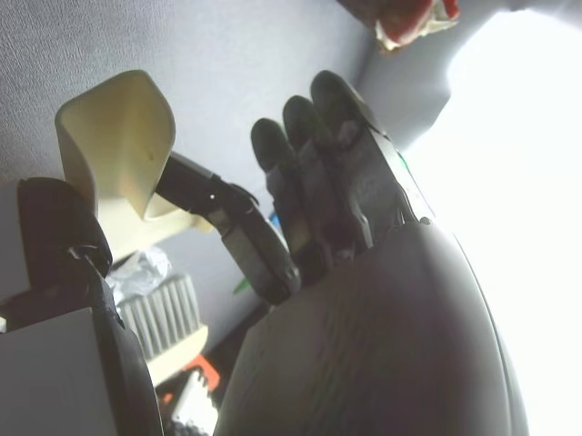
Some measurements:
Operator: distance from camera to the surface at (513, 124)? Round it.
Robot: roughly 27 cm
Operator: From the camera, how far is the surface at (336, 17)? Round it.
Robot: roughly 24 cm
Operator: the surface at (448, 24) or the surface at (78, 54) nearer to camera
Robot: the surface at (78, 54)
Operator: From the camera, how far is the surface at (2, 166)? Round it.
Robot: roughly 13 cm
